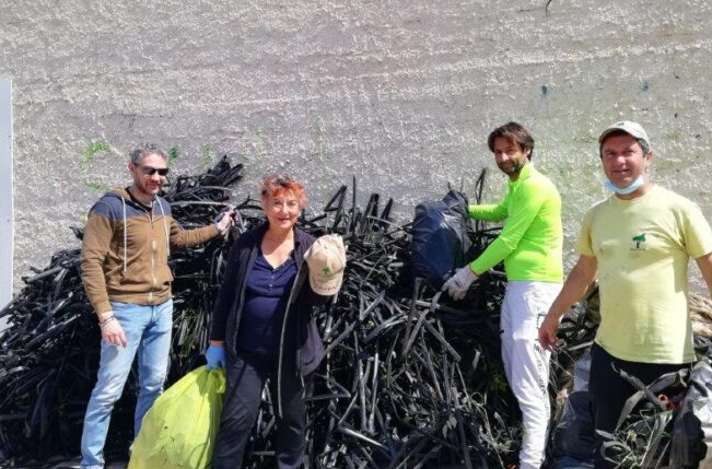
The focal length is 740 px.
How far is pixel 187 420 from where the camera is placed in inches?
156

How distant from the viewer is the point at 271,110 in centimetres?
601

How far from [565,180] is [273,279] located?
90.5 inches

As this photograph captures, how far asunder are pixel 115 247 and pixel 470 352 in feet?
7.27

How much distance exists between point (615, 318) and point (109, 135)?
194 inches

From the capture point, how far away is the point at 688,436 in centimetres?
279

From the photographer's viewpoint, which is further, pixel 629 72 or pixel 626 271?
pixel 629 72

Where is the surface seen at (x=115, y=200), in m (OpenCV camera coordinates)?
(-1.42, -0.20, 4.39)

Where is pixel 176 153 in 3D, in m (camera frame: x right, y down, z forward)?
(-1.53, -0.69, 6.34)

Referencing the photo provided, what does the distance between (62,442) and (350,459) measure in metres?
2.05

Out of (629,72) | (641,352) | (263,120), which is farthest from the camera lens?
(263,120)

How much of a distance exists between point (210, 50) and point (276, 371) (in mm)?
3274

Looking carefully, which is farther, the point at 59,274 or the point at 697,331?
the point at 59,274

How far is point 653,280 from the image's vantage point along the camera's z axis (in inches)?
121

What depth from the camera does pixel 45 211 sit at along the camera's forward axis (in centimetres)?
684

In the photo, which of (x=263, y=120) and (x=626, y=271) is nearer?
(x=626, y=271)

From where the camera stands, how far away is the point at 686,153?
15.6ft

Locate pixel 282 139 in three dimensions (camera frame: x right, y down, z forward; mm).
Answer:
(-593, -771, 5977)

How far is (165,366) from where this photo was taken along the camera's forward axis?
4.60 metres

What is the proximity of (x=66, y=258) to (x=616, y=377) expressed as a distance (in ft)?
13.6

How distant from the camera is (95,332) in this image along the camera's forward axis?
5.01 m

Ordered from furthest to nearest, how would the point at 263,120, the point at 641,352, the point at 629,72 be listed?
the point at 263,120 → the point at 629,72 → the point at 641,352

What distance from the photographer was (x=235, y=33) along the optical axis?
241 inches
